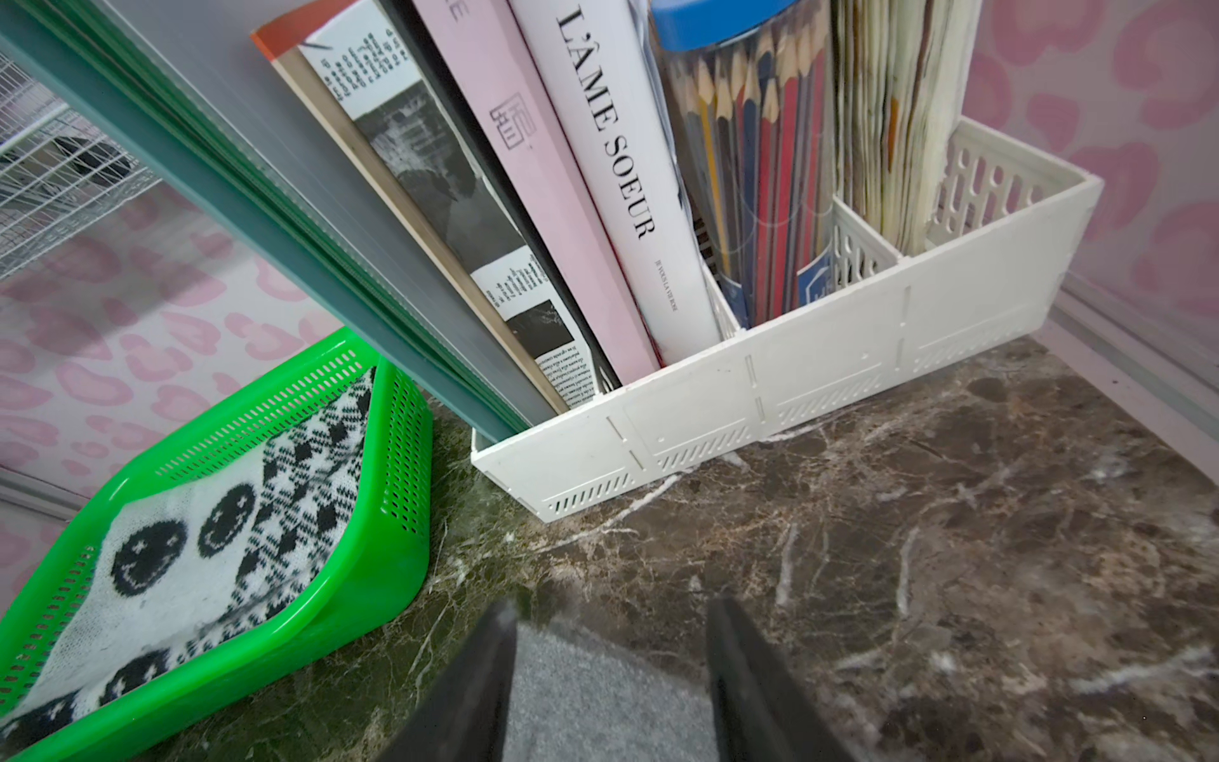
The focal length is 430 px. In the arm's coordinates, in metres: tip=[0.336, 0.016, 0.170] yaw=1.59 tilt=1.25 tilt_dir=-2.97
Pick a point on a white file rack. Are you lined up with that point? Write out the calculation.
White file rack: at (791, 388)
Going straight down, the gripper lands at: (742, 726)
Gap right in the picture: about 0.065 m
Gap up in the picture: about 0.139 m
Picture right, in the arm's axes = (cos(yaw), sin(yaw)) = (cos(1.59), sin(1.59)) = (-0.019, 1.000)
Picture up, in the arm's axes = (-sin(yaw), cos(yaw)) = (-1.000, -0.019)
Move = gap right * picture right + gap up * picture up = 0.065 * (-0.019, 1.000) + 0.139 * (-1.000, -0.019) = (-0.140, 0.062) m
New position = tip + move = (0.336, 0.016) + (-0.140, 0.062) = (0.196, 0.078) m
Length of the move = sqrt((-0.140)^2 + 0.062^2) = 0.153 m
Lined up (within 0.02 m)? 0.153 >= 0.02, so no
